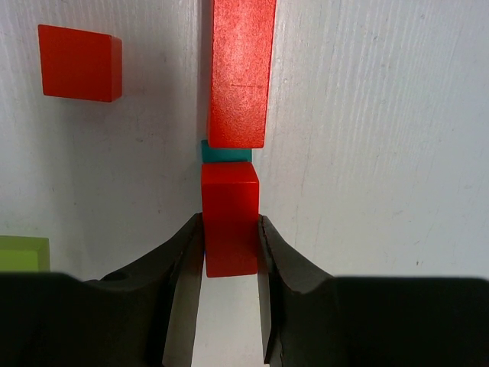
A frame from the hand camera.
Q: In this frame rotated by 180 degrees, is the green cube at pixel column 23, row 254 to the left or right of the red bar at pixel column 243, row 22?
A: right
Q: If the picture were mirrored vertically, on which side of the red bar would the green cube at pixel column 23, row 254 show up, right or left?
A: left
